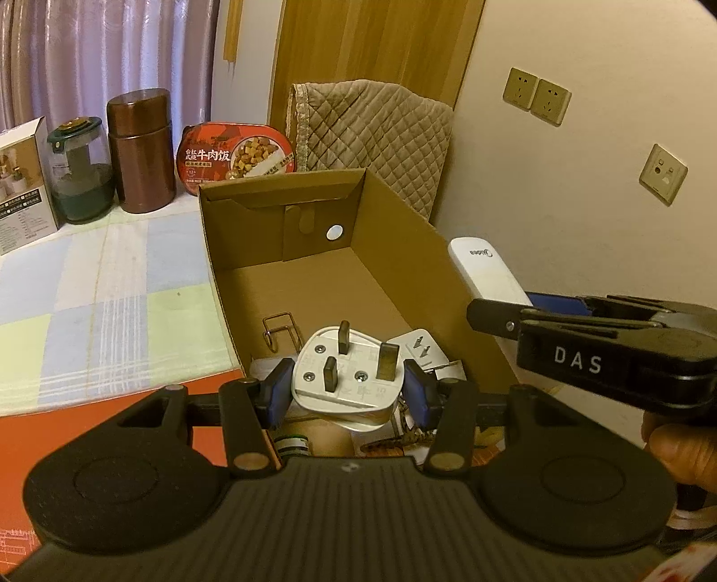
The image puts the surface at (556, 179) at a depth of 609 mm.
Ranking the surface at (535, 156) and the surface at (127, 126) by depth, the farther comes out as the surface at (535, 156).
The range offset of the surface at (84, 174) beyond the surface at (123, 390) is 119 mm.
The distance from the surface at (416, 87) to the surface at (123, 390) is 815 mm.
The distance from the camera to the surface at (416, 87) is 692 mm.
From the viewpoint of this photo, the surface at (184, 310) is 358 mm away.
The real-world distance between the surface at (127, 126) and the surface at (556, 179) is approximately 820 mm.
